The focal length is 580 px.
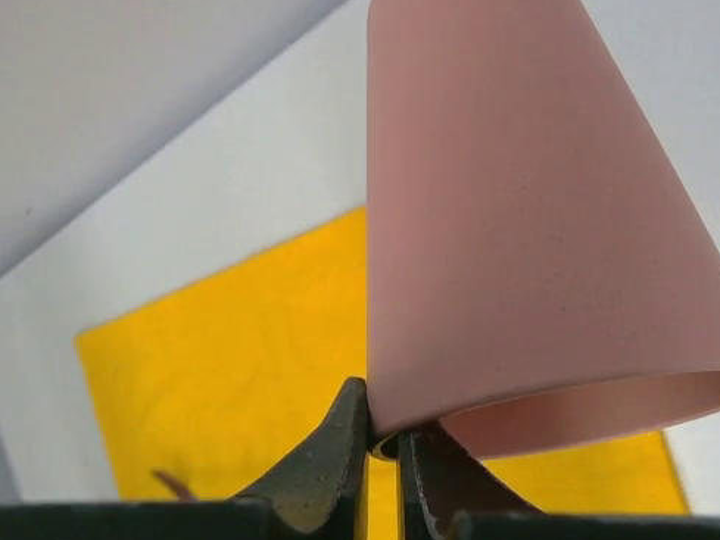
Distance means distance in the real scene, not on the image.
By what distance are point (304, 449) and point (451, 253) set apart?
45 mm

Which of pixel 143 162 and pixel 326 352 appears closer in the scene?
pixel 326 352

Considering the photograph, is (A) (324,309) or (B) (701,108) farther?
(A) (324,309)

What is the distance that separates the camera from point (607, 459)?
34.6 cm

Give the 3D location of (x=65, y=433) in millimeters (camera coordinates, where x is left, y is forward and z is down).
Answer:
(339, 674, 189)

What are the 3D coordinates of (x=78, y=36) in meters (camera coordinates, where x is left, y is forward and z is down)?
(0.177, 0.384, -0.147)

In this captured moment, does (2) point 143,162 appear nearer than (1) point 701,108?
No

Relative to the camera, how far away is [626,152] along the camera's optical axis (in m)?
0.110

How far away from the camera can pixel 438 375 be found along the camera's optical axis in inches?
3.98

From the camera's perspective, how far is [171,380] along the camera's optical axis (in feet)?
1.841

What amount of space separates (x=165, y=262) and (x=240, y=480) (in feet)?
0.699

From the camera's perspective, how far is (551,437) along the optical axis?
0.522 ft

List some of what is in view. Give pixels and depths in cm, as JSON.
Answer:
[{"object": "pink cup", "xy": [548, 243], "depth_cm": 10.0}]

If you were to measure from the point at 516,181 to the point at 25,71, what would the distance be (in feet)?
1.310

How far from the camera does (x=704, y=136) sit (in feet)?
1.012

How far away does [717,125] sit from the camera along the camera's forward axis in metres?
0.305

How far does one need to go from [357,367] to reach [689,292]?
1.180 ft

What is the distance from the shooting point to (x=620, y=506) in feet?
1.125
